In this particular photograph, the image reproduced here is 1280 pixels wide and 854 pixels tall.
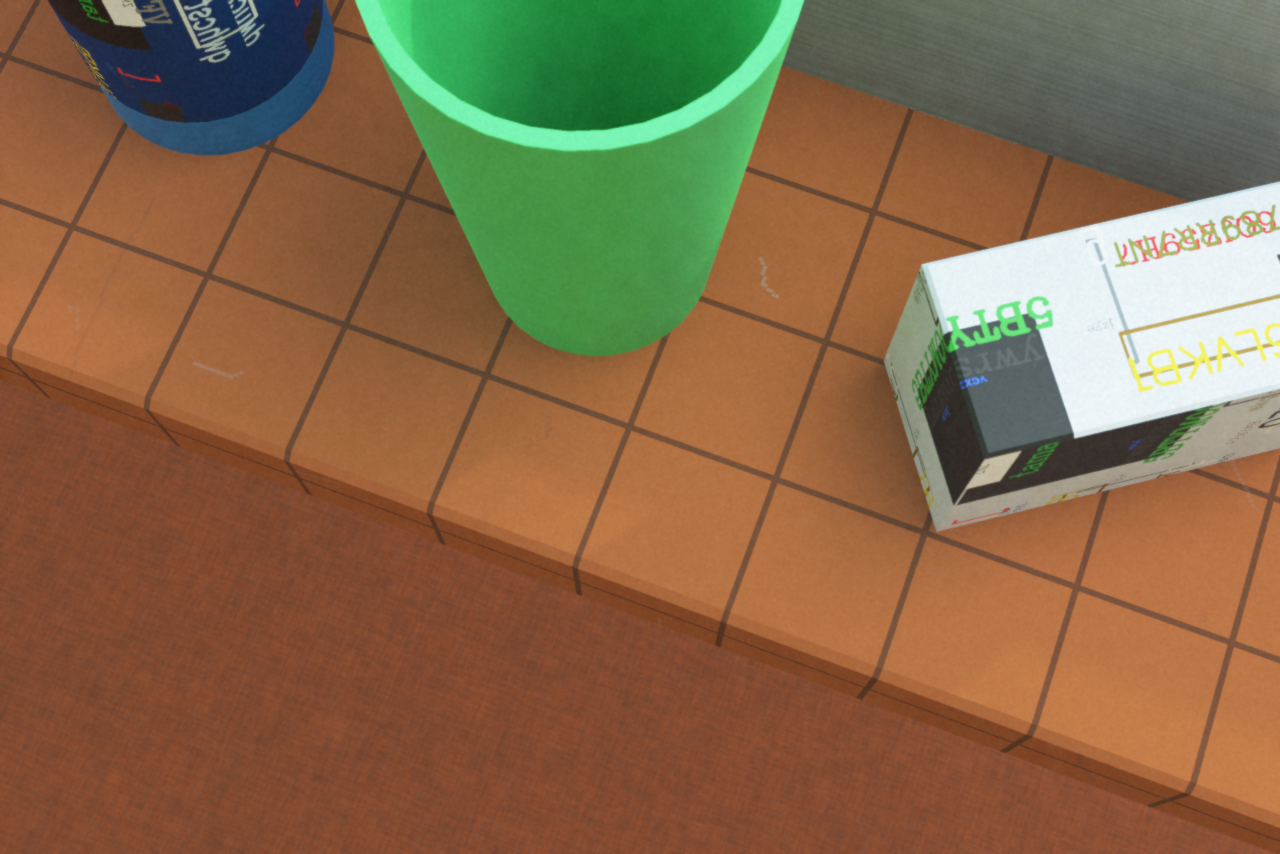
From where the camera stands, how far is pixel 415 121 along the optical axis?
0.874ft

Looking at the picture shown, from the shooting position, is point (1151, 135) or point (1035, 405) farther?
point (1151, 135)

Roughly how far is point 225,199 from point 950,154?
0.155m

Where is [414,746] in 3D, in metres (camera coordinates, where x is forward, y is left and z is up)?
(1.197, 0.157, -0.222)

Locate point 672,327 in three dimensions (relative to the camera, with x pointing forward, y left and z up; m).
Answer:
(0.353, -0.007, 0.020)

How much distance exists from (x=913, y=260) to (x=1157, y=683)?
99 millimetres

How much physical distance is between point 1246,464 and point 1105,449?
54 millimetres

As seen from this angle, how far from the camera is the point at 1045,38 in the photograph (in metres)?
0.329

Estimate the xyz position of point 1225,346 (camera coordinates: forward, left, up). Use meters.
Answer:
(0.299, -0.102, 0.014)

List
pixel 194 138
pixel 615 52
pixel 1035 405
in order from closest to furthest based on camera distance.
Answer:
1. pixel 1035 405
2. pixel 615 52
3. pixel 194 138

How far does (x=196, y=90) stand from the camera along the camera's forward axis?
34.1 centimetres

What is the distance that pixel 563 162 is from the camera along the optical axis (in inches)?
9.75

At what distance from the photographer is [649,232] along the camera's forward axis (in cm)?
28.3

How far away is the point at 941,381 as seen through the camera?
310 mm

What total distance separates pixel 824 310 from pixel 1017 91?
59mm

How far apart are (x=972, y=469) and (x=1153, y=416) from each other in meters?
0.032

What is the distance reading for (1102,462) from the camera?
31.9cm

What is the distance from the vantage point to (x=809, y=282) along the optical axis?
358 mm

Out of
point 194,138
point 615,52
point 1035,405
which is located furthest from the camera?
point 194,138

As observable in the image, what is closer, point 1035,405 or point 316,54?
point 1035,405

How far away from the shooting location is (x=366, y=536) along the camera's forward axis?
1.242 metres

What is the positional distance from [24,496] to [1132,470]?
106.9 centimetres
